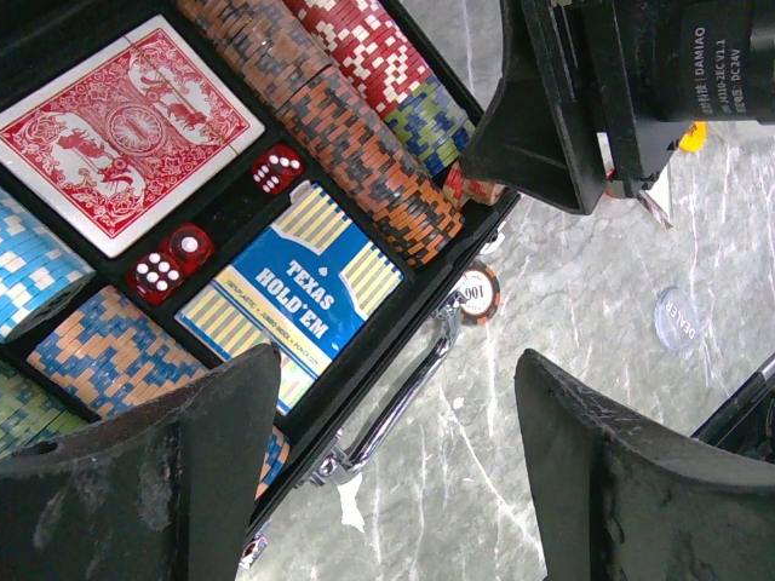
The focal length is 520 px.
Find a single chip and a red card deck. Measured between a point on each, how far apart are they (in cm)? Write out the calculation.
Single chip: pixel (478, 291), depth ≈ 32.2 cm
Red card deck: pixel (121, 127), depth ≈ 21.6 cm
Gap across the image ≈ 17.4 cm
Depth gap = 32.2 - 21.6 = 10.6 cm
Straight-line distance = √(gap across the image² + depth gap²) = √(17.4² + 10.6²) = 20.4 cm
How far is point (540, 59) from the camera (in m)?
0.173
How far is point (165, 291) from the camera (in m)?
0.216
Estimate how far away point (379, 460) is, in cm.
28.8
